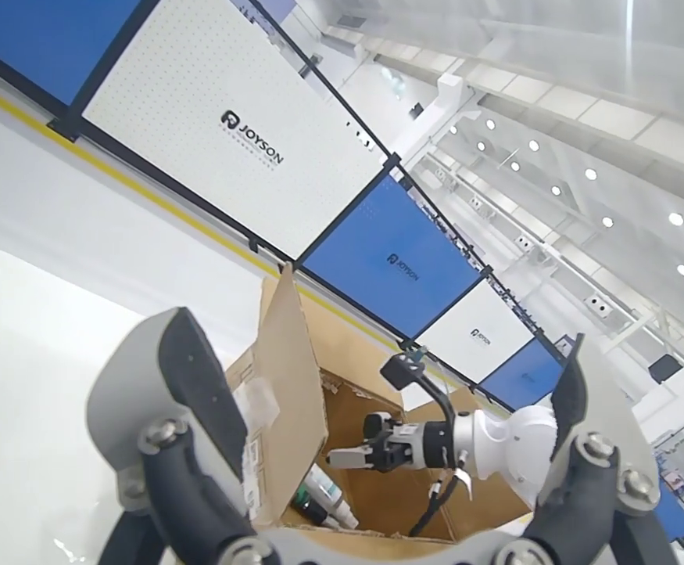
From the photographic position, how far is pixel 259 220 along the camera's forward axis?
2692 millimetres

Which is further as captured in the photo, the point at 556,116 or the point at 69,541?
the point at 556,116

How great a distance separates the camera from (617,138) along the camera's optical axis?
5564mm

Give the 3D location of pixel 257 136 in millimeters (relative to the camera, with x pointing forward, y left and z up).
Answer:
(2383, 504, 876)

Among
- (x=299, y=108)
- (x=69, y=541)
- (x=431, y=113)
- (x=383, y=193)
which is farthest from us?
(x=431, y=113)

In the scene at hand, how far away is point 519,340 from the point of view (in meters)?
4.179

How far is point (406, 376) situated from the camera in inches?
16.68

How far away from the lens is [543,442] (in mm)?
347

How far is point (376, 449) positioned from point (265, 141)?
90.78 inches

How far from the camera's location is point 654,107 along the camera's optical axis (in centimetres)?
529.7

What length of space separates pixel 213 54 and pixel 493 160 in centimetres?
705.4

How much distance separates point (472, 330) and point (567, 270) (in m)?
4.017

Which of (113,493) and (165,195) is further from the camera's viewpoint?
(165,195)

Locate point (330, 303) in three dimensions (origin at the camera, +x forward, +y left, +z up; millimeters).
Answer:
(3136, 91, -173)

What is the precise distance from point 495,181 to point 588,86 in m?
2.279

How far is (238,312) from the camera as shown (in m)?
2.085

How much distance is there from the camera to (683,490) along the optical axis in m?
5.526

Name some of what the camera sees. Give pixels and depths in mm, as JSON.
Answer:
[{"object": "bottle", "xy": [326, 492], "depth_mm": 527}]
